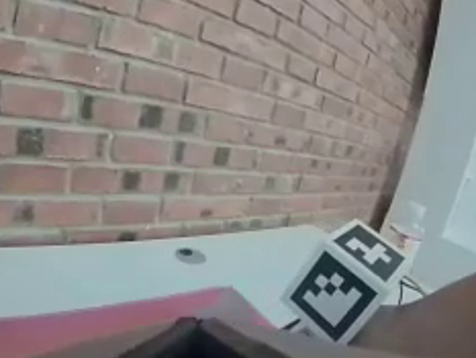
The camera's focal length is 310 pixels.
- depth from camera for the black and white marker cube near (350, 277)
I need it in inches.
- Around 8.2 inches
